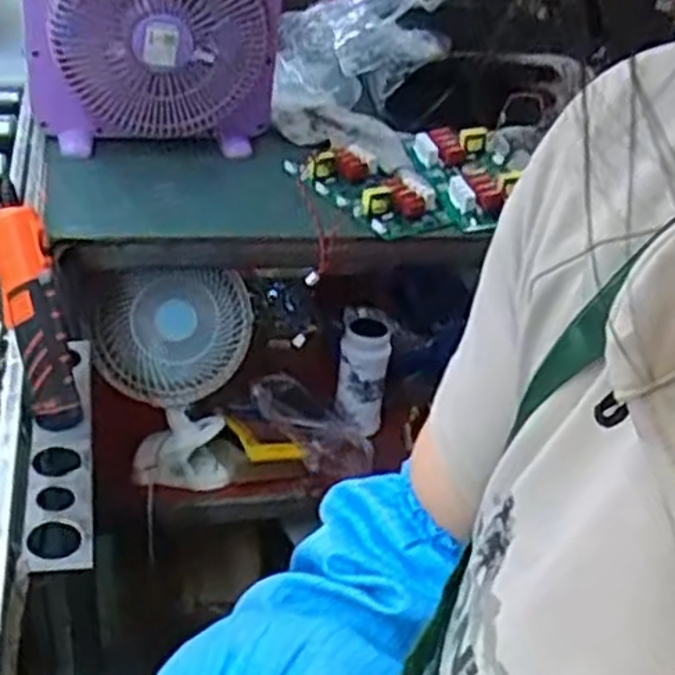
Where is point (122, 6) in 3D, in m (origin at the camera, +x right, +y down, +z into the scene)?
(-0.250, -0.385, 1.020)

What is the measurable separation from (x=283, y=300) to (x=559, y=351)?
1.26 m

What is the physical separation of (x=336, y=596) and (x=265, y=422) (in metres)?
0.91

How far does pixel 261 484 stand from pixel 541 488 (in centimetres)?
99.5

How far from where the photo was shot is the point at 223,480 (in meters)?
1.22

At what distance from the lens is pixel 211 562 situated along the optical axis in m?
1.26

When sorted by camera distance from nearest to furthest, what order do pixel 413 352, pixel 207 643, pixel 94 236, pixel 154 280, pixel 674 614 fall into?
pixel 674 614 < pixel 207 643 < pixel 94 236 < pixel 154 280 < pixel 413 352

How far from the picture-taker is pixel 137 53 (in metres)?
1.05

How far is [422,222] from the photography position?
1074mm

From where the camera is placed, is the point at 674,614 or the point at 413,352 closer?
the point at 674,614

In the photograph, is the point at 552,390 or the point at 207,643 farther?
the point at 207,643

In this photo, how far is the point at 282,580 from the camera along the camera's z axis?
36.3 cm

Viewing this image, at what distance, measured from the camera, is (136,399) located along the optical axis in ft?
3.85

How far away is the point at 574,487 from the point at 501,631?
1.88 inches

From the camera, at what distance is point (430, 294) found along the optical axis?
156.6 centimetres

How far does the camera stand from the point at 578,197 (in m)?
0.27

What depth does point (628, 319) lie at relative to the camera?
0.21m

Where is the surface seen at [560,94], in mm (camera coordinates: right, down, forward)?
(341, -371, 1338)

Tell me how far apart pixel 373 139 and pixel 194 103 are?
0.24 metres

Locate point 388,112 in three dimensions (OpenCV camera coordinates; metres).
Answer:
(0.077, -0.338, 1.323)

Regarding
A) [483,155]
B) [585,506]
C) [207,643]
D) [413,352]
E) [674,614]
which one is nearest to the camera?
[674,614]

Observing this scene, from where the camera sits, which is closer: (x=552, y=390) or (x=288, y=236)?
(x=552, y=390)

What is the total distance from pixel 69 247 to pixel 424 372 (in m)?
0.69
